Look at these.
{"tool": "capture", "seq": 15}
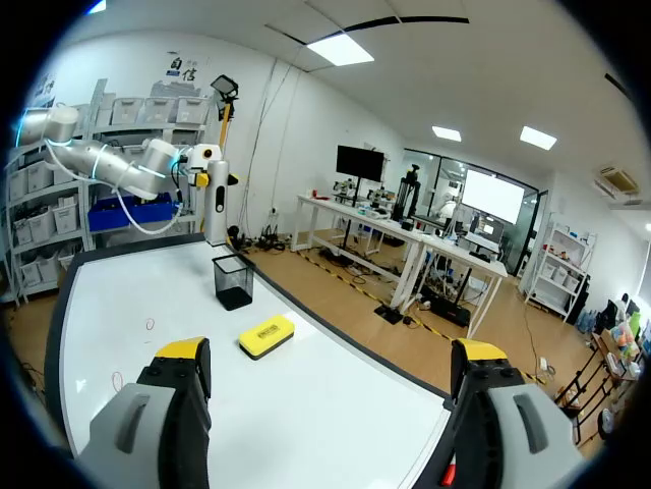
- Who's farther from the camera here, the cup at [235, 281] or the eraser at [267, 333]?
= cup
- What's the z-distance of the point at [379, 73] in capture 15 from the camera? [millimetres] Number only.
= 2182
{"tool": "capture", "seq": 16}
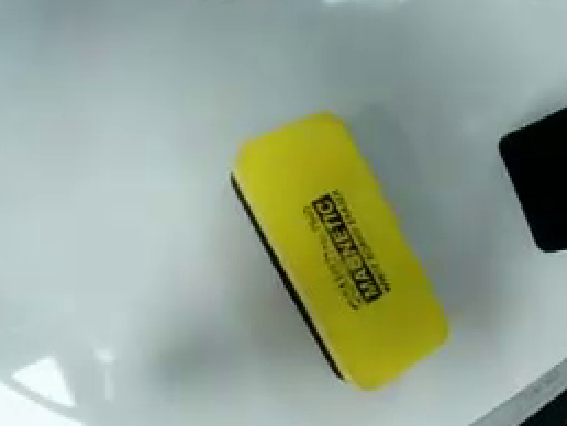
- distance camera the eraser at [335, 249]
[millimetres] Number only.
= 178
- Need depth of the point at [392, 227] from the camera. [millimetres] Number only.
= 184
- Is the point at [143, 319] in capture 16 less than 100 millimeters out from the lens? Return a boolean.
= False
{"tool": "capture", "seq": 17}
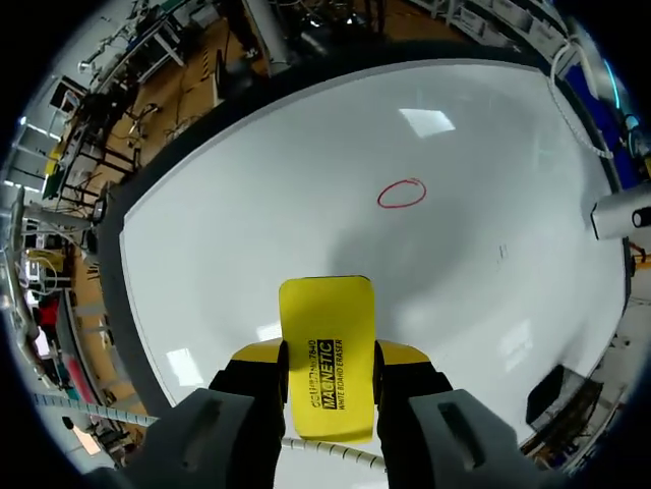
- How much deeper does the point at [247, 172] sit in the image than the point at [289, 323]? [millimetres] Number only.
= 92
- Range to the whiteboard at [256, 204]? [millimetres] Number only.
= 186
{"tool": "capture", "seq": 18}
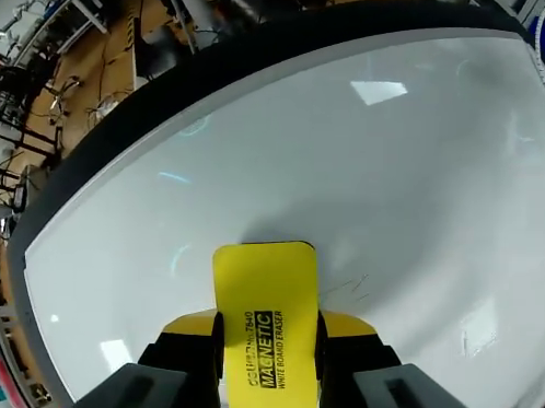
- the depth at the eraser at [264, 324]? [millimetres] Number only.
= 91
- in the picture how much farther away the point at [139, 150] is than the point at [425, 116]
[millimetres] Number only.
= 28
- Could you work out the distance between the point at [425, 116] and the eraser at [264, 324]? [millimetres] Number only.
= 160
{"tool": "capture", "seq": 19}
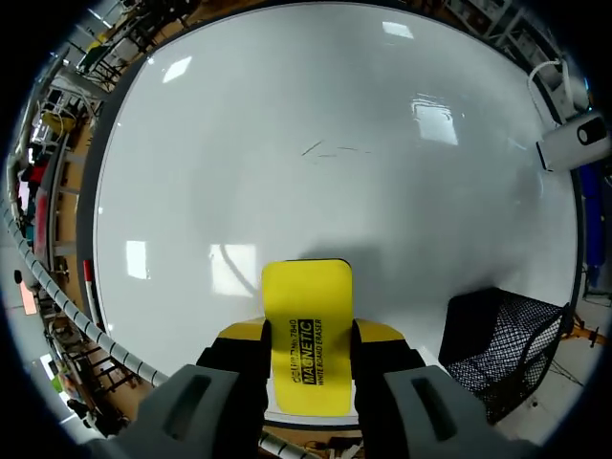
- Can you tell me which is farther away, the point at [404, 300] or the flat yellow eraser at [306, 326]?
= point at [404, 300]
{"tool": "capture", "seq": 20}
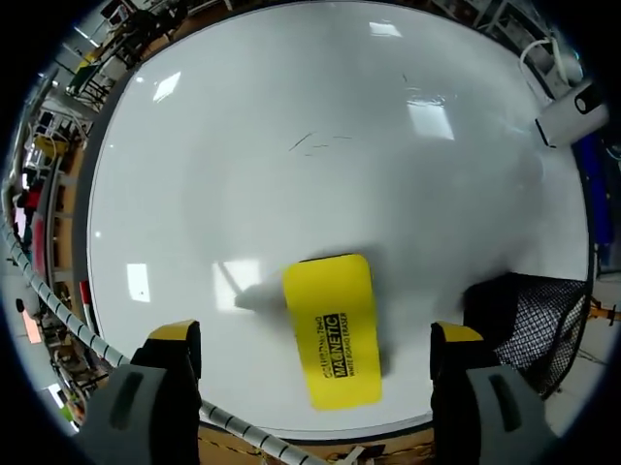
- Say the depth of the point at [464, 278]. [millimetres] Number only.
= 128
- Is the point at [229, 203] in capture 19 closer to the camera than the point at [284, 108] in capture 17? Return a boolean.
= True
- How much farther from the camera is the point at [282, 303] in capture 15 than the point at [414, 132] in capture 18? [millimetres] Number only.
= 365
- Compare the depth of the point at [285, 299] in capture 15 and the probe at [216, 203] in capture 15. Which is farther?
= point at [285, 299] in capture 15
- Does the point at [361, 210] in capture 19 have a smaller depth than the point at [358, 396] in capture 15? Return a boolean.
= True
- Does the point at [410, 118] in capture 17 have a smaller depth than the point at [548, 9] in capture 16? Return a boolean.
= True
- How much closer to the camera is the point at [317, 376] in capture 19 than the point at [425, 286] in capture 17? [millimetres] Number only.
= 72
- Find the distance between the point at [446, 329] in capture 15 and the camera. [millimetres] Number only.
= 1738
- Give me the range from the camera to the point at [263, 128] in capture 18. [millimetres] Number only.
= 139
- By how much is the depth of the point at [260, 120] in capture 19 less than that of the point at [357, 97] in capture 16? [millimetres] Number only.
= 68
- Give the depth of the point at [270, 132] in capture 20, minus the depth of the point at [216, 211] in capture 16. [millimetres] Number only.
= -53
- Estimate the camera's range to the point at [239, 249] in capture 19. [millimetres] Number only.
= 154
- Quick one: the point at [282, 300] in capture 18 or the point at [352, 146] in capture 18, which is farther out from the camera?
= point at [352, 146] in capture 18
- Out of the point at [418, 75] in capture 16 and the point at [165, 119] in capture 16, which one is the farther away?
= point at [418, 75] in capture 16
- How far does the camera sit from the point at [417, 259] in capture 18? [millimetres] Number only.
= 113
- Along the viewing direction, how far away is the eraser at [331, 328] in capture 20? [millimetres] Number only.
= 108
